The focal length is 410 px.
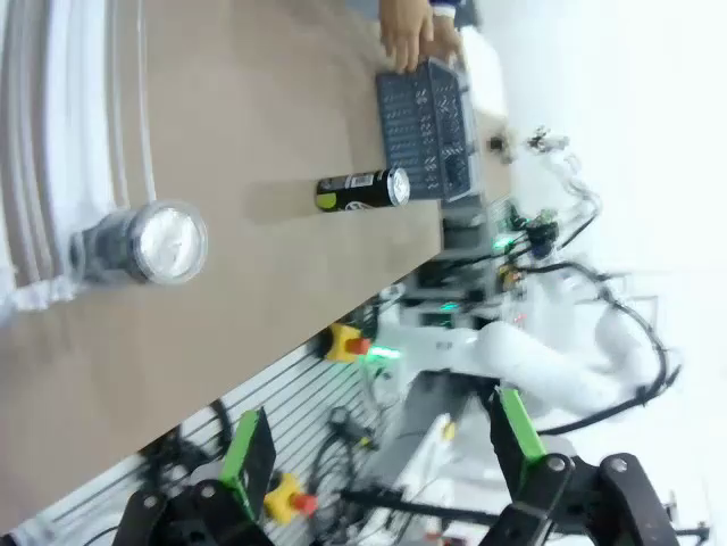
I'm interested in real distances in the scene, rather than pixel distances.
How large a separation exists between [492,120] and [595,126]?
171.6 cm

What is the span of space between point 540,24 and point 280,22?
411.6 cm

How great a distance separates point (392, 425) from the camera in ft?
3.96

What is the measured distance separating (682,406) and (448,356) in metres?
3.75

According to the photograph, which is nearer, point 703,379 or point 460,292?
point 460,292

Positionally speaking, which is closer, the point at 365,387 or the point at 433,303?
the point at 365,387

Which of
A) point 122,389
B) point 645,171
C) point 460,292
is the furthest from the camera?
point 645,171

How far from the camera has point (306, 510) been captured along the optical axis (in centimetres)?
68.1

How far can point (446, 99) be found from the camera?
837 mm

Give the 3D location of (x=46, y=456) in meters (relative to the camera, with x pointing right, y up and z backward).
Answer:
(-0.284, -0.157, -0.264)

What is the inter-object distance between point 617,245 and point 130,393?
4.31m

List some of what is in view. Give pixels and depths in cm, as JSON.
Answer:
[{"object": "lone can", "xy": [364, 189], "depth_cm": 59.7}, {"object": "dispenser can", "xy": [160, 241], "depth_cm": 24.3}]

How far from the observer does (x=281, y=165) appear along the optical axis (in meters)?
0.56

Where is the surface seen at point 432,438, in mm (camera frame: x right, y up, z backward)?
(215, -502, -1231)

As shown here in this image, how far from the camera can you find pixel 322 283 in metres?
0.65

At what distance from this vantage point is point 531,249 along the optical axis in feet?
3.51

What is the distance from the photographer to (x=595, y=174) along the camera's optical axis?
3.57m

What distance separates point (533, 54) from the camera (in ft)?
11.65
